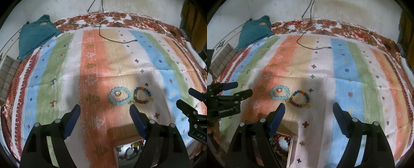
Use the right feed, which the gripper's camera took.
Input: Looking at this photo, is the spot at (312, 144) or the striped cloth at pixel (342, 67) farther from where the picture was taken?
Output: the striped cloth at pixel (342, 67)
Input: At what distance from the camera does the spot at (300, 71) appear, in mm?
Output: around 310 mm
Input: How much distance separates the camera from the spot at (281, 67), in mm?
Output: around 327 mm
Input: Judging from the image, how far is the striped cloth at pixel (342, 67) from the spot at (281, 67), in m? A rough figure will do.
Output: around 0.27 m
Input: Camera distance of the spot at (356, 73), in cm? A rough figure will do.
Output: around 30 cm
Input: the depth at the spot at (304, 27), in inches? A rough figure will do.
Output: around 23 in
